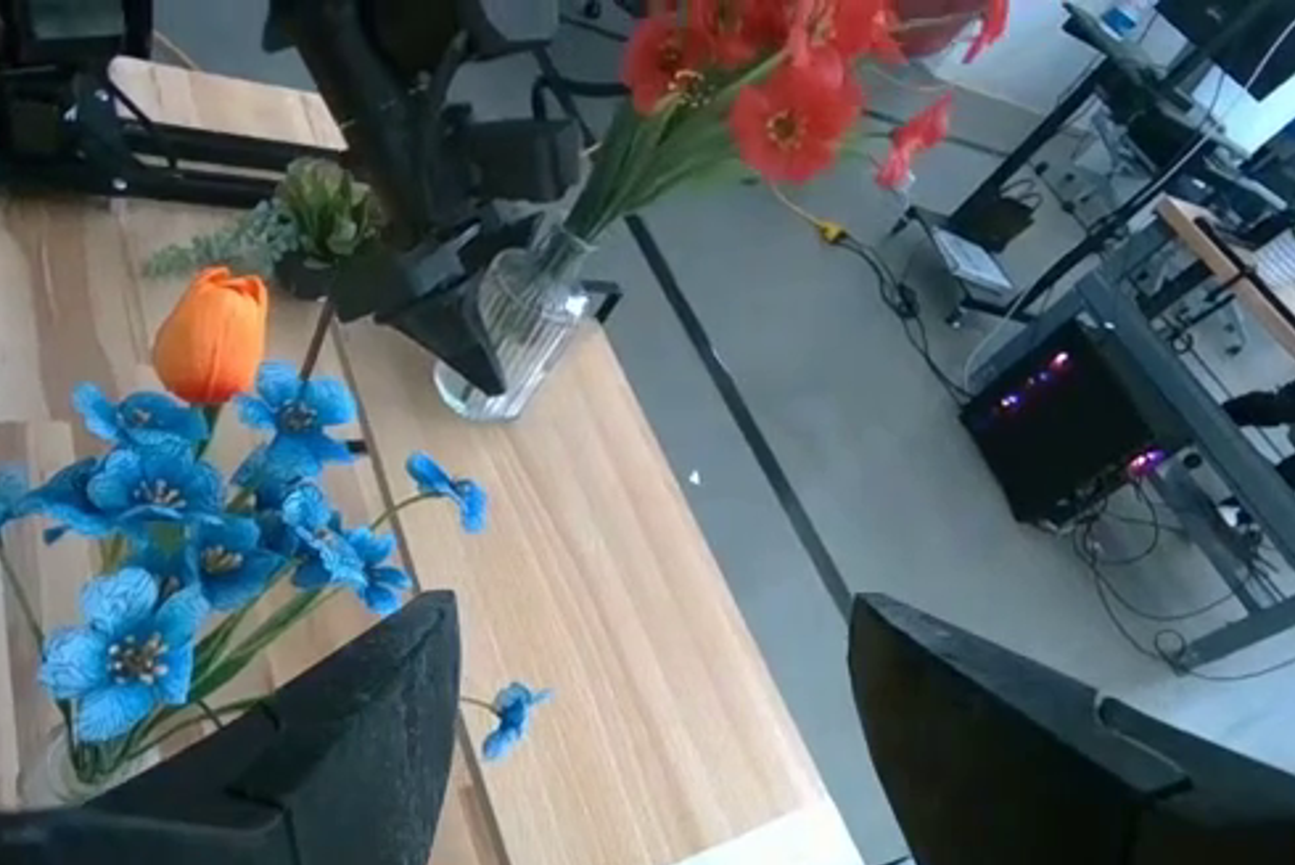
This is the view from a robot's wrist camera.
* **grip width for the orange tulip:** 3.3 centimeters
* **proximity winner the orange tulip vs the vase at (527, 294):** the orange tulip
